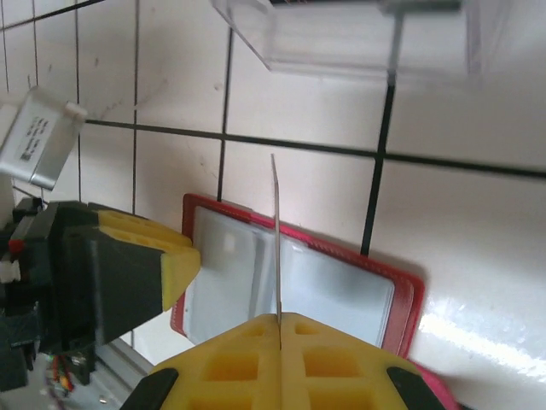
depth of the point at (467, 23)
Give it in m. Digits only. 0.125
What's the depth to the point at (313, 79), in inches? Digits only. 6.6
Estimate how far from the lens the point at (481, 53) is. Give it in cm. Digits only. 12.3
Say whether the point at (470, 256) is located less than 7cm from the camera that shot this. No.
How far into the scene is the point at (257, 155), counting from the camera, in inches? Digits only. 7.6
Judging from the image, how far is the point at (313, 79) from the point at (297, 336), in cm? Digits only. 13.1
